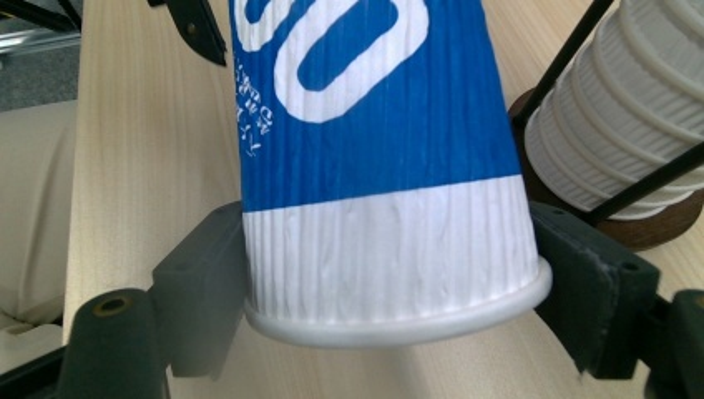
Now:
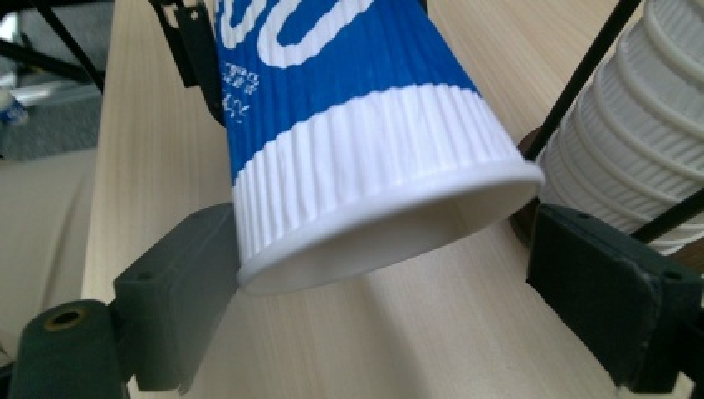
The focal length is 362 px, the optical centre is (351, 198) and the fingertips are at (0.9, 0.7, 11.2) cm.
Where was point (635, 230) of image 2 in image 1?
[618, 192]
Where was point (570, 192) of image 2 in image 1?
[560, 152]
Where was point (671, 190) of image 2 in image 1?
[660, 151]
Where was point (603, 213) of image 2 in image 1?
[591, 174]
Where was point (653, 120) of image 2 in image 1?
[650, 78]
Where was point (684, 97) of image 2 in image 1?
[684, 53]
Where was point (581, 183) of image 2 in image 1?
[573, 144]
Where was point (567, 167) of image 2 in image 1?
[559, 127]
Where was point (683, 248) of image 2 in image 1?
[664, 210]
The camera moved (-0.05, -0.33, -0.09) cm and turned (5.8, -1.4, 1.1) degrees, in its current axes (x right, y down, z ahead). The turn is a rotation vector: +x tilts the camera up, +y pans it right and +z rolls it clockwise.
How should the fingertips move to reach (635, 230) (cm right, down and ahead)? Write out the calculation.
Same point in image 1: (618, 192)
Lens distortion: small
With the camera's turn undone = (618, 192) rotated by (-5.8, 1.4, -1.1) degrees = (633, 224)
Shift in y = 224 − 230 = -6 px, too small to triangulate
Estimated depth ≈ 15.2 cm
Right of the camera ≈ 12.1 cm
Down from the camera ≈ 1.3 cm
From the fingertips = (right, down, depth) − fingertips = (12.1, 1.3, 15.2) − (0.9, 0.7, 11.2) = (11.2, 0.6, 4.0) cm
Between the fingers? no
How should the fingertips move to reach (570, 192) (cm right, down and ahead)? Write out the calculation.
Same point in image 1: (560, 152)
Lens distortion: small
With the camera's turn undone = (560, 152) rotated by (-5.8, 1.4, -1.1) degrees = (570, 184)
Shift in y = 184 − 192 = -8 px, too small to triangulate
Estimated depth ≈ 16.8 cm
Right of the camera = (x − centre x) × depth ÷ focal length = (570 − 351) × 16.8 ÷ 362 = 10.2 cm
Down from the camera = (y − centre y) × depth ÷ focal length = (192 − 198) × 16.8 ÷ 362 = -0.3 cm
From the fingertips = (right, down, depth) − fingertips = (10.2, -0.3, 16.8) − (0.9, 0.7, 11.2) = (9.3, -1.0, 5.6) cm
Between the fingers? no
